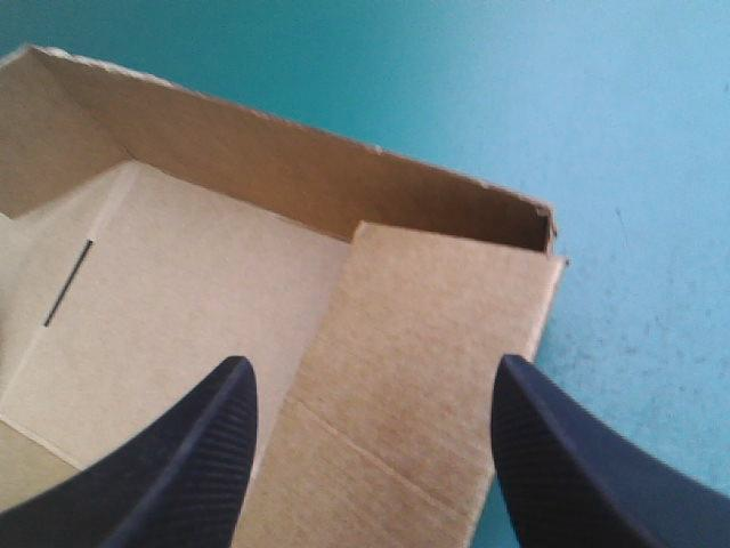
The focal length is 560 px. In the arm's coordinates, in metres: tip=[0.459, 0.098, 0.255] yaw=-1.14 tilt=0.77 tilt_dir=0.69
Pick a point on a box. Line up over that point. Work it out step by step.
Box: at (195, 287)
Spot straight below the gripper: (419, 423)
Error right in the image ≈ -0.148 m
Error up in the image ≈ 0.088 m
Image right, in the arm's axes = (cos(yaw), sin(yaw)) = (cos(-1.14), sin(-1.14)) = (0.418, -0.909)
Image up, in the arm's axes = (-sin(yaw), cos(yaw)) = (0.909, 0.418)
Move = error right * image right + error up * image up = -0.148 * (0.418, -0.909) + 0.088 * (0.909, 0.418) = (0.018, 0.171) m
Target = tip + move = (0.459, 0.098) + (0.018, 0.171) = (0.477, 0.269) m
Distance to move = sqrt(0.018^2 + 0.171^2) = 0.172 m
Lined up already (within 0.02 m)? 0.172 >= 0.02, so no
